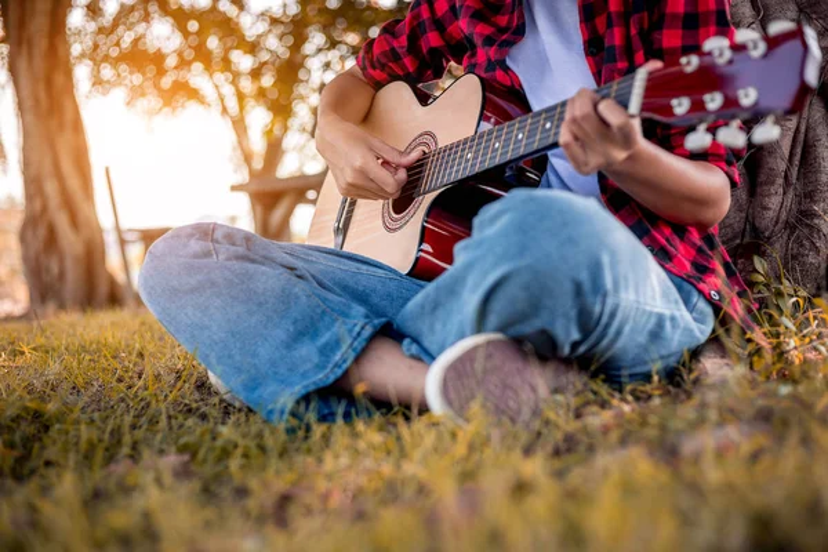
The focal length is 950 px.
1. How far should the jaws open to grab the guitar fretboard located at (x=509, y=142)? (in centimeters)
5.9 cm
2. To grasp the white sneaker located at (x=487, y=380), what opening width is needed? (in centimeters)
9.8 cm
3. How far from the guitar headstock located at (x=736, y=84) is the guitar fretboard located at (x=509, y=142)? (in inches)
13.9 in
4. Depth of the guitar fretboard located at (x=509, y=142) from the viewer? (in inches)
56.1 in
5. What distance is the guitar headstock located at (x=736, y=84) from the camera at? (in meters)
1.190 m
